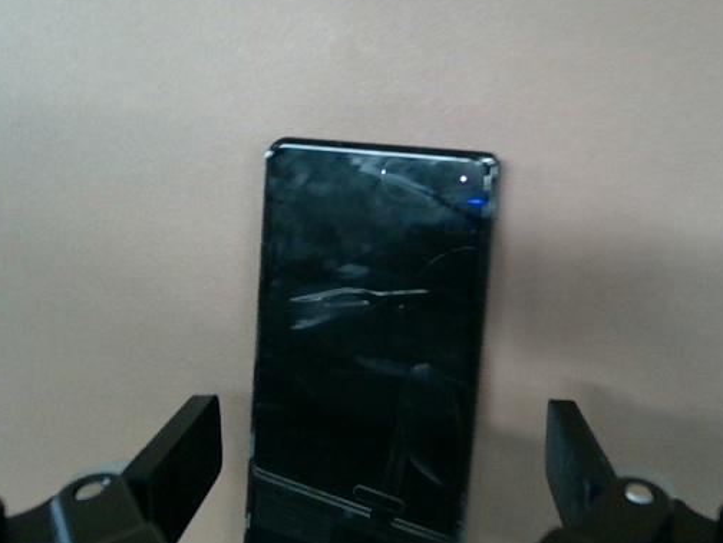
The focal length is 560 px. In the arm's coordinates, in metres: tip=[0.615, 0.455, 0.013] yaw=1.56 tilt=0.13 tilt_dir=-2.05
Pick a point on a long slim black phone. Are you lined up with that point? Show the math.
Long slim black phone: at (373, 338)
Where the gripper would land: (394, 399)
Offset right in the picture ≈ -0.006 m
Offset up in the picture ≈ 0.019 m
Picture right, in the arm's axes = (cos(yaw), sin(yaw)) = (cos(1.56), sin(1.56)) = (0.011, 1.000)
Picture up, in the arm's axes = (-sin(yaw), cos(yaw)) = (-1.000, 0.011)
Move = offset right · picture right + offset up · picture up = -0.006 · (0.011, 1.000) + 0.019 · (-1.000, 0.011) = (-0.019, -0.006) m
Target = tip + move = (0.615, 0.455) + (-0.019, -0.006) = (0.596, 0.449) m
Distance to move = √((-0.019)² + (-0.006)²) = 0.01992 m
Lined up (within 0.02 m)? 0.01992 < 0.02, so yes
